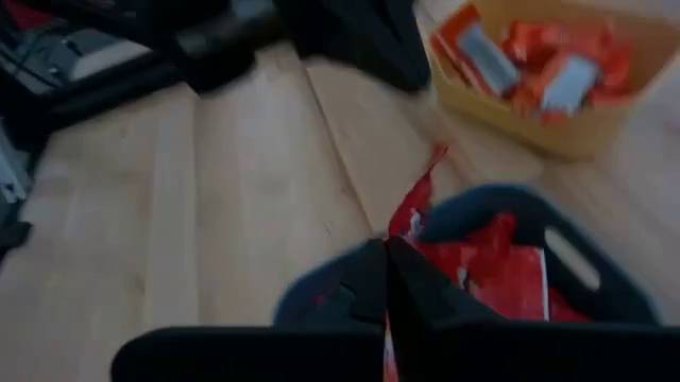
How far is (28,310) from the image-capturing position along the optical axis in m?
0.287

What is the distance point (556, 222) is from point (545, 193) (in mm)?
81

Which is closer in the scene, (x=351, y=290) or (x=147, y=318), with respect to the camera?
(x=351, y=290)

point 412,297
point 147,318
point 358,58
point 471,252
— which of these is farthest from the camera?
point 147,318

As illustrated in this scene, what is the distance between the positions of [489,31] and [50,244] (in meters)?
0.448

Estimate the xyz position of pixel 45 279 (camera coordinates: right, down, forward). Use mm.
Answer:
(-263, 77, 302)

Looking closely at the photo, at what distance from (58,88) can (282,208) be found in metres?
0.393

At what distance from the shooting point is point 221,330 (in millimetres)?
36

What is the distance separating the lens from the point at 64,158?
0.405 meters

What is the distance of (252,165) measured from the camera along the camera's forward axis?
32.4 centimetres

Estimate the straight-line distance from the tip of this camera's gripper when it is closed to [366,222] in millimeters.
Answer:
152

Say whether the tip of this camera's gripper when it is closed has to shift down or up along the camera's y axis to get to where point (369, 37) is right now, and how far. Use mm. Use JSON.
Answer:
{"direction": "up", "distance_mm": 82}

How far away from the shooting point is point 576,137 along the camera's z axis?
0.744 ft

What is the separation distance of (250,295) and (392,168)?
0.147m

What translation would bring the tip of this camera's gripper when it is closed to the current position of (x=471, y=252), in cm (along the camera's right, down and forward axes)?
(5.6, 1.2, 7.0)

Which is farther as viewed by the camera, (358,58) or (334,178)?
(334,178)

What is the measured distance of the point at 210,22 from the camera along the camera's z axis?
6.69 inches

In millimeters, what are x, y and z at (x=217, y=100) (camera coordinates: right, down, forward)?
(-145, -107, 399)

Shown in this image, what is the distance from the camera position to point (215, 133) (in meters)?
0.365

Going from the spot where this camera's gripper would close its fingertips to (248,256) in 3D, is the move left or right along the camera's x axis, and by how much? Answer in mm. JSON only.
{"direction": "left", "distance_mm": 84}

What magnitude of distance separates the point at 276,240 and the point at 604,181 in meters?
0.238

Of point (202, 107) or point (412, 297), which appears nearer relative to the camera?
point (412, 297)

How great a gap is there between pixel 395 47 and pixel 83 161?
16.01 inches

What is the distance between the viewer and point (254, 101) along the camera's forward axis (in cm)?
38.2

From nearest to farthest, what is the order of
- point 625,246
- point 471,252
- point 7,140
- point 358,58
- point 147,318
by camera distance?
1. point 358,58
2. point 471,252
3. point 625,246
4. point 147,318
5. point 7,140

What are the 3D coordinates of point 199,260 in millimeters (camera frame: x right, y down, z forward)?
(-115, 54, 276)

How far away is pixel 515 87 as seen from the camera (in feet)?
0.814
